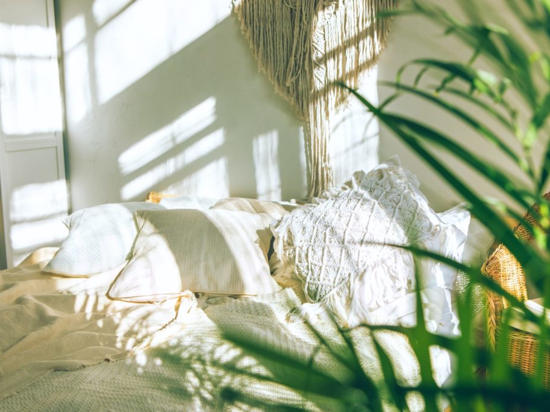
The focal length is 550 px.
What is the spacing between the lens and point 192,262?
209 centimetres

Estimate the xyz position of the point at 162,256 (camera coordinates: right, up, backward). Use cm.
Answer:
(-42, -19, -209)

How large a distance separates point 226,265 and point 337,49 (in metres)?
1.22

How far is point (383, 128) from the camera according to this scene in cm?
269

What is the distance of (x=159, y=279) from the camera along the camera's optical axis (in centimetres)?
205

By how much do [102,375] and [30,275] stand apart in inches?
35.8

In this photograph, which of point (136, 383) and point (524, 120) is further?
point (524, 120)

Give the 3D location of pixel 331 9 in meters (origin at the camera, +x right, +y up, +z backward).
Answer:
(0.27, 0.93, -2.60)

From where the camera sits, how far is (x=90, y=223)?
2311 mm

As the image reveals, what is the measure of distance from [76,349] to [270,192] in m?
1.46

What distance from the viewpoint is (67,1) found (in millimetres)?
3263

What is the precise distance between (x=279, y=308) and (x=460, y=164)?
3.60 ft

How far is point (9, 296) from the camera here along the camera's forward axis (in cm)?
205

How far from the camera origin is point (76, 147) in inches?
134

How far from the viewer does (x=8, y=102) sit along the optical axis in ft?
10.1

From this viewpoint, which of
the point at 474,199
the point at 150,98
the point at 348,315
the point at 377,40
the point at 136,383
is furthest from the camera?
the point at 150,98

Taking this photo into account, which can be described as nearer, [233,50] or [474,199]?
[474,199]

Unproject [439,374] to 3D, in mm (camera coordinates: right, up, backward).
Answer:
(510, -525, -1703)

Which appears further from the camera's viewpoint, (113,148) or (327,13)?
(113,148)

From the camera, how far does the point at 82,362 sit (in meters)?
1.59

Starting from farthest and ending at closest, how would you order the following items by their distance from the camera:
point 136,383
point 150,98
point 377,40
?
point 150,98
point 377,40
point 136,383

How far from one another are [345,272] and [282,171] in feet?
3.39

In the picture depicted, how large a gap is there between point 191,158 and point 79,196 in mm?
876
